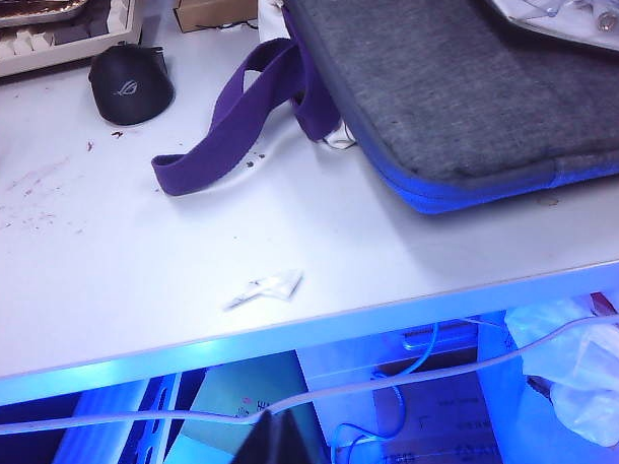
> the depth at the point at column 89, row 257?
(A) 2129 millimeters
(B) 296 millimeters
(C) 1104 millimeters
(D) 572 millimeters
(B) 296 millimeters
> Tell me if the point at column 508, row 10 is nearer to the camera than 200 millimeters.
(A) Yes
(B) No
(B) No
> Looking at this photo, is the point at column 456, row 8 or the point at column 617, row 236 farther from where the picture was taken?
(A) the point at column 456, row 8
(B) the point at column 617, row 236
(A) the point at column 456, row 8
